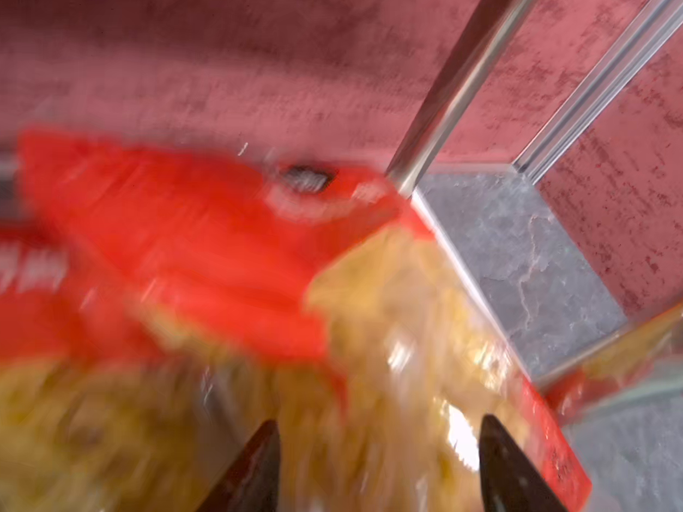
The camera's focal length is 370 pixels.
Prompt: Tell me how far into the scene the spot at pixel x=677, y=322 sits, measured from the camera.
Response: I'd estimate 13.1cm.

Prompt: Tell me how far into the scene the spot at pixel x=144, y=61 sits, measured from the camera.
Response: I'd estimate 25.3cm.

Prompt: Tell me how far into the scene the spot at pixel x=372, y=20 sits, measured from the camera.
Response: I'd estimate 27.3cm.

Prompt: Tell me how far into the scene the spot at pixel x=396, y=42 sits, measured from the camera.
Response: I'd estimate 29.5cm.

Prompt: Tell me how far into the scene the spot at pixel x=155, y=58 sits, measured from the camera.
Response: I'd estimate 25.3cm.

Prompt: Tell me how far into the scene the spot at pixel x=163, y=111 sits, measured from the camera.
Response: I'd estimate 28.8cm.

